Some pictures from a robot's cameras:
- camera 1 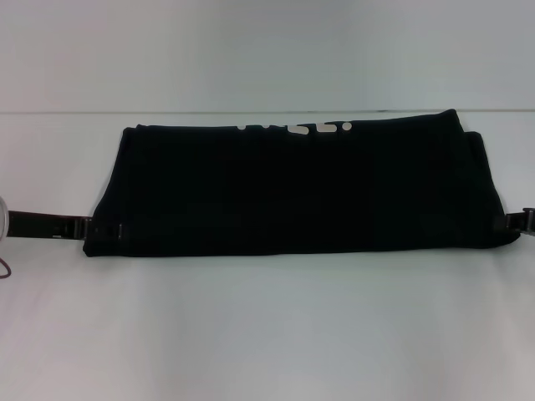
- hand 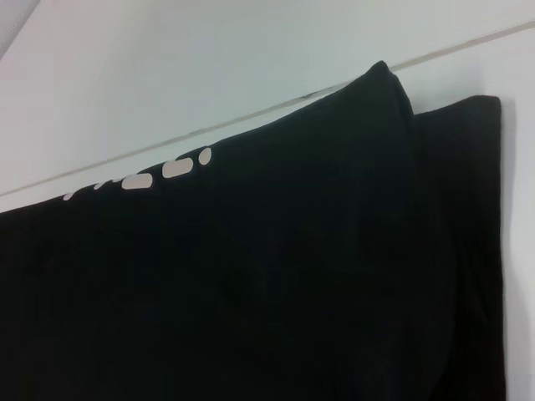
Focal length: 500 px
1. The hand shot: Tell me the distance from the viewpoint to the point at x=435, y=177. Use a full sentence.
The range from the camera to the point at x=435, y=177 is 10.3 inches.
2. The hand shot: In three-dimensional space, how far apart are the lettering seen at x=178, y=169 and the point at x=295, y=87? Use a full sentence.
The segment joining the lettering seen at x=178, y=169 and the point at x=295, y=87 has a length of 4.3 inches.
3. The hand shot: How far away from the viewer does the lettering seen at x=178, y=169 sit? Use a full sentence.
The picture puts the lettering seen at x=178, y=169 at a depth of 14.5 inches.
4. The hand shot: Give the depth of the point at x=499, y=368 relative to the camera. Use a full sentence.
The depth of the point at x=499, y=368 is 8.2 inches.
